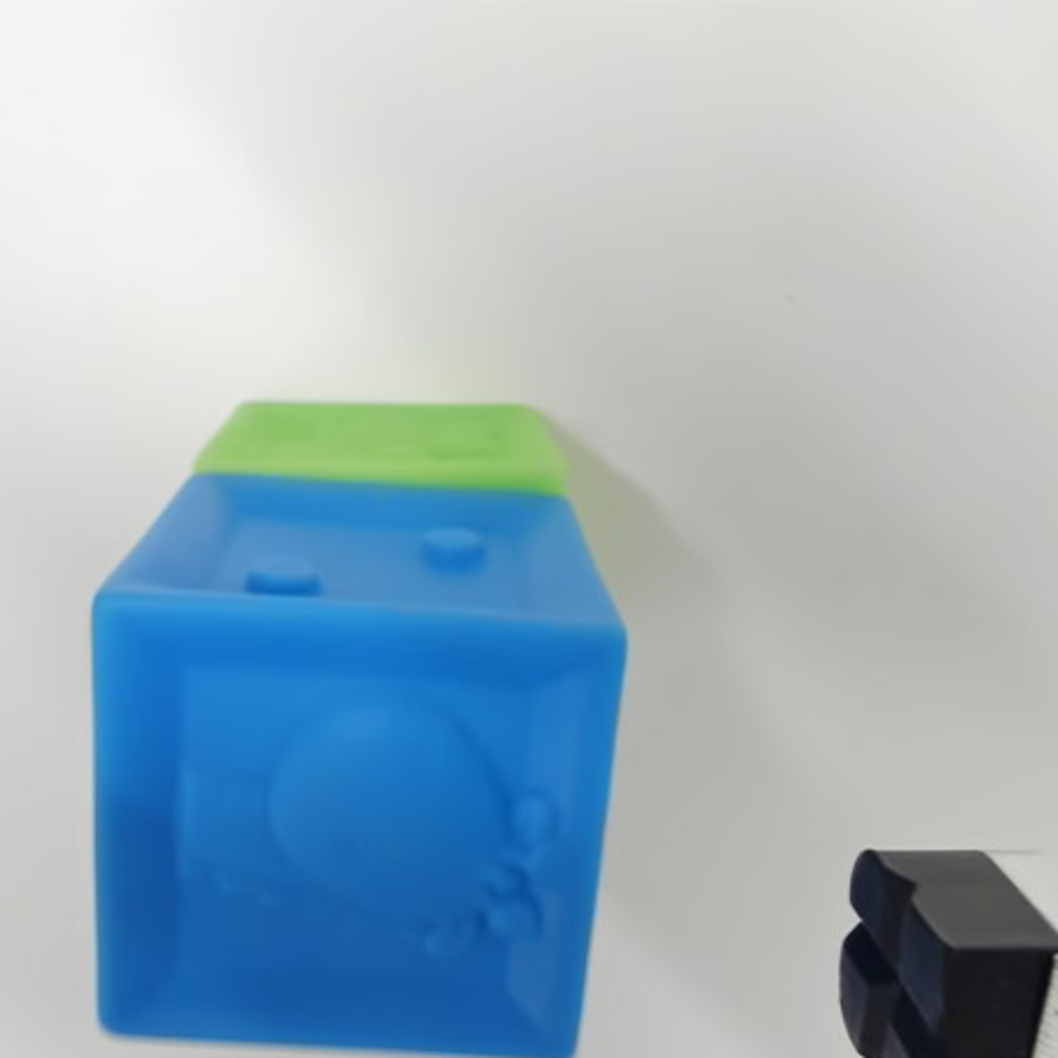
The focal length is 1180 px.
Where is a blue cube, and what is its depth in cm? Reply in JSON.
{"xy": [356, 678], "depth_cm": 12.3}
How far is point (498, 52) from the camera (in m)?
0.20
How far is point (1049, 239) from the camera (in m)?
0.21
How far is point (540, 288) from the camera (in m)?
0.21
